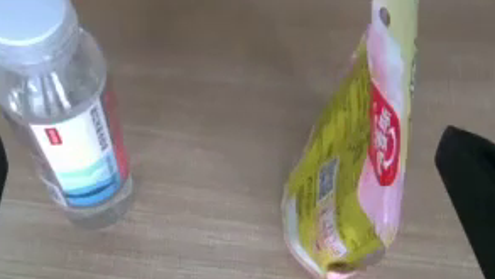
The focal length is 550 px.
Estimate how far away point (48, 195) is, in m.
0.407
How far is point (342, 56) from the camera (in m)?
0.458
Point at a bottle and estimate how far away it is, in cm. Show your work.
Position in the image: (48, 66)
Edge pixels: (14, 126), (104, 76)
Span in pixels = sqrt((104 - 14)^2 + (126 - 76)^2) = 103 px
Actual span ≈ 4.8 cm
Distance = focal length * actual span / span in pixels = 550 * 4.8 / 103 = 25.6 cm
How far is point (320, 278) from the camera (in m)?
0.373
